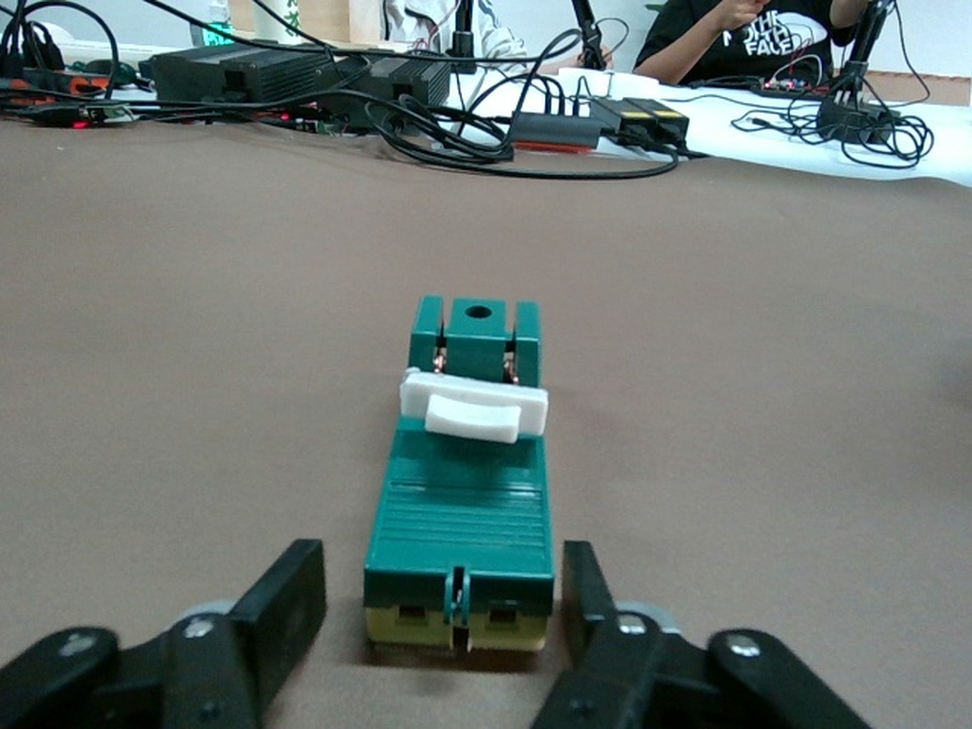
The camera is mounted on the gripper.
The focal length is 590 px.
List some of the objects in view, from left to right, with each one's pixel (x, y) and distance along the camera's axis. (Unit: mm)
1. black electronic box: [230, 73], 631 mm
2. green plastic connector: [460, 550], 135 mm
3. black microphone stand: [843, 114], 754 mm

